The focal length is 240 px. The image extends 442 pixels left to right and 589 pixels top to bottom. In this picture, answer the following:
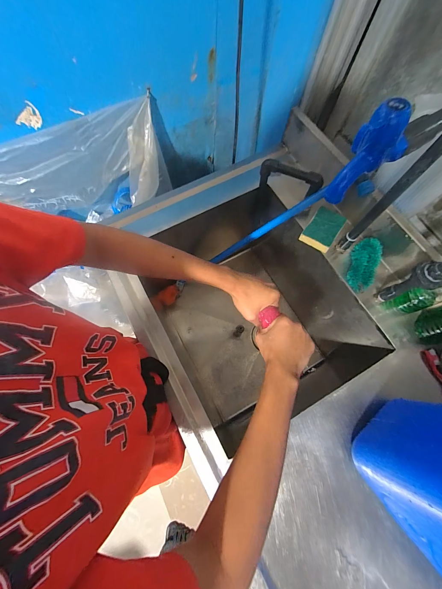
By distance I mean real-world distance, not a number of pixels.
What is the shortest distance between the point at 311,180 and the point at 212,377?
0.653 meters

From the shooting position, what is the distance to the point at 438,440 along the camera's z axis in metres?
0.324

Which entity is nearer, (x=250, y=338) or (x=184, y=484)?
(x=250, y=338)

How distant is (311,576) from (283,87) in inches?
43.35

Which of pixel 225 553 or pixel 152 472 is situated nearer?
pixel 225 553

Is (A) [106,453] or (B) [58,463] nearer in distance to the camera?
(B) [58,463]

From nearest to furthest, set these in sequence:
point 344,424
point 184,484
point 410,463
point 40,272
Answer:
1. point 40,272
2. point 410,463
3. point 344,424
4. point 184,484

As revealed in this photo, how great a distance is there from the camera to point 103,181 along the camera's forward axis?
66.8cm

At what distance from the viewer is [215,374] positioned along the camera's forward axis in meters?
0.819

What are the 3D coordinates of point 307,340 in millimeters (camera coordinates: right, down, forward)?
(145, 76, 401)

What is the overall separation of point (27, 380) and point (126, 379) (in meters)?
0.138

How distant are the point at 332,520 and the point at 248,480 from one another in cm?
30.2

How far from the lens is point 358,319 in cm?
58.0

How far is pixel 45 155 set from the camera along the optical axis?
56.1cm

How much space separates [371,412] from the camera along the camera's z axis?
479 mm

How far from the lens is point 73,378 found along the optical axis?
0.906 ft

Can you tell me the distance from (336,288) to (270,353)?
328mm

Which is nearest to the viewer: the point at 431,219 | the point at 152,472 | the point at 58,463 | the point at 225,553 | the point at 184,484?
the point at 58,463

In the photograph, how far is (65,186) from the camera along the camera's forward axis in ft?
2.058

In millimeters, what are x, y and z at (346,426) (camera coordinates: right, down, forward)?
(248, 262, 476)

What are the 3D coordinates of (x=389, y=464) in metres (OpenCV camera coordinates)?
(0.247, 0.249, 0.351)

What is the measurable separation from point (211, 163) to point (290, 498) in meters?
0.921

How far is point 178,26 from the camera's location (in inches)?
19.17
